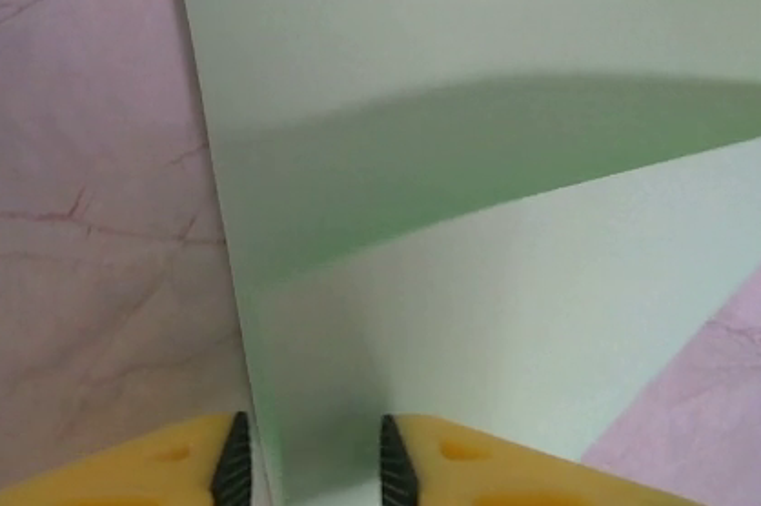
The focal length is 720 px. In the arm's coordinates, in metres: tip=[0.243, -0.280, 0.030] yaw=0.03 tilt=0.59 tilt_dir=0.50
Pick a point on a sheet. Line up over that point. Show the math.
Sheet: at (465, 15)
Going straight down, the gripper lands at: (279, 418)
Error right in the image ≈ 0.028 m
Error up in the image ≈ 0.055 m
Image right, in the arm's axes = (cos(yaw), sin(yaw)) = (cos(0.03), sin(0.03)) = (1.000, 0.030)
Image up, in the arm's axes = (-sin(yaw), cos(yaw)) = (-0.030, 1.000)
Move = error right × image right + error up × image up = 0.028 × (1.000, 0.030) + 0.055 × (-0.030, 1.000) = (0.026, 0.056) m
New position = tip + move = (0.243, -0.280) + (0.026, 0.056) = (0.269, -0.224) m
Distance to move = √(0.026² + 0.056²) = 0.062 m
Lined up to begin with (within 0.02 m)? 0.062 ≥ 0.02, so no
